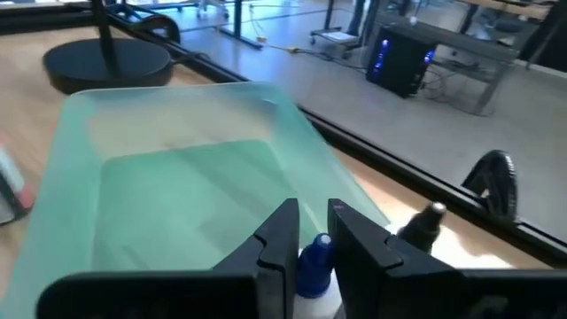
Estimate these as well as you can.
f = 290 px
The blue-capped food coloring bottle seen at 312,253 appears at a camera distance of 0.1 m.
In this image, the depth of the point at 6,31 is roughly 0.5 m.
Seen from the camera, the point at 489,59 lies at a depth of 2.6 m.
The distance from the camera to the point at 424,136 is 2.1 m.
